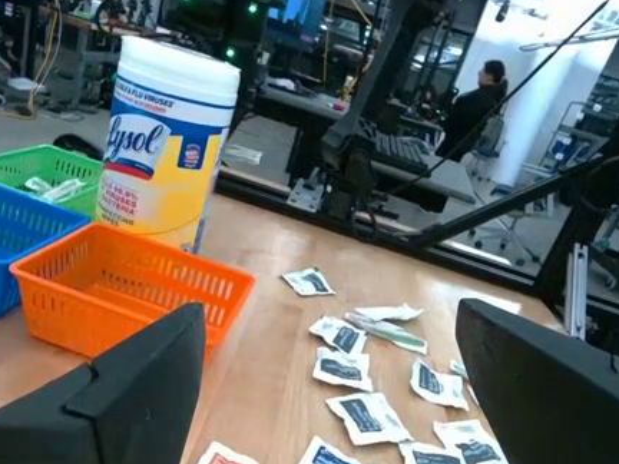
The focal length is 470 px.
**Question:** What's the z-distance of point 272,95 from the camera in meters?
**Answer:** 1.12

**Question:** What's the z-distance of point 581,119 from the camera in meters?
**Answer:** 3.73

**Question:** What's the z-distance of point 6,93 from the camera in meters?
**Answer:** 3.28

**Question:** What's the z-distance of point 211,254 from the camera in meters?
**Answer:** 0.54

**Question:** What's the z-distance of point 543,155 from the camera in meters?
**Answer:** 3.79

